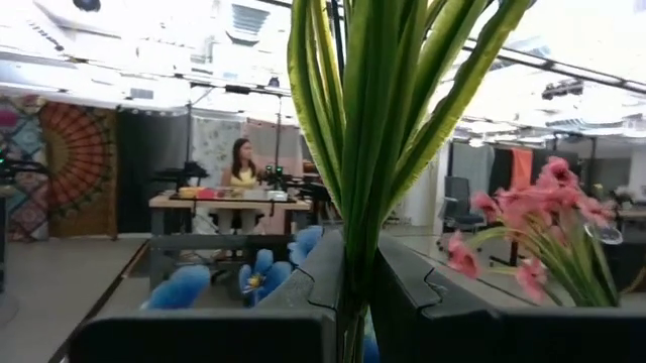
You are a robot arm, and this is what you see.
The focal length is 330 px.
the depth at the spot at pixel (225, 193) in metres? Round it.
2.8
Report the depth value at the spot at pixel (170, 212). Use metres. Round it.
2.6
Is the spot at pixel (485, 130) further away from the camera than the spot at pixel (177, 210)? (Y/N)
Y.
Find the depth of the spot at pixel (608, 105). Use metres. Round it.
4.2
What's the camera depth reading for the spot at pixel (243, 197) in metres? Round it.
2.7
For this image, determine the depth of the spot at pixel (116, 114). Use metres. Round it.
4.3
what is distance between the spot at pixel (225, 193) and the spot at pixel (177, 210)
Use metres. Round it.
0.4
